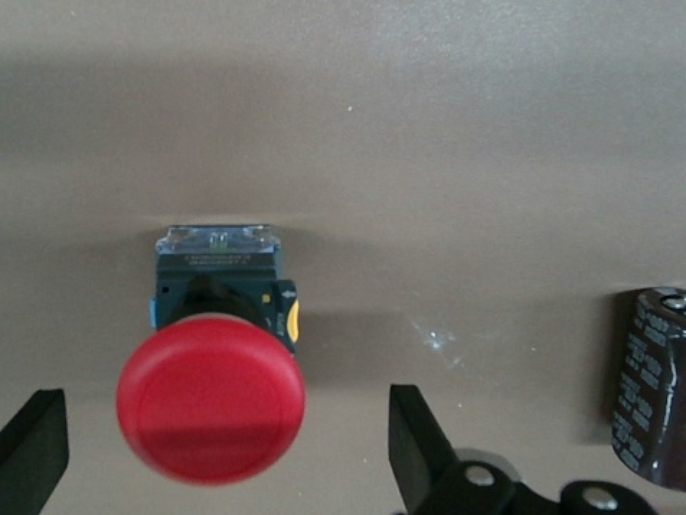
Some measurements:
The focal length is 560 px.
The physical width of the red button @ 211,393 comes out to four centimetres.
distance from the red button @ 211,393 to the capacitor @ 669,393 is roughly sixteen centimetres
